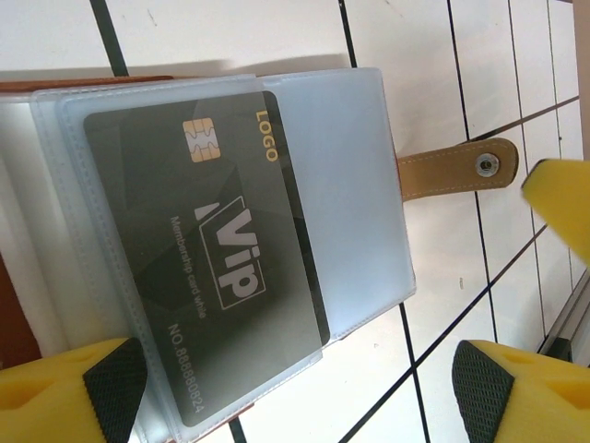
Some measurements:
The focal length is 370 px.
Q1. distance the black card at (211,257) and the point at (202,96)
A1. 4.3cm

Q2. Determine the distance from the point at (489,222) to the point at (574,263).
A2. 23.3cm

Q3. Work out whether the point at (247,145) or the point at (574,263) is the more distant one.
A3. The point at (574,263)

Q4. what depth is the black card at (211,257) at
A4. 9.7cm

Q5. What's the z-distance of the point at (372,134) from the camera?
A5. 14.0cm

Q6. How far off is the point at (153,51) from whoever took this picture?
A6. 10.3cm

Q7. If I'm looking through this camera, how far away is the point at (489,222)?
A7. 25.2cm

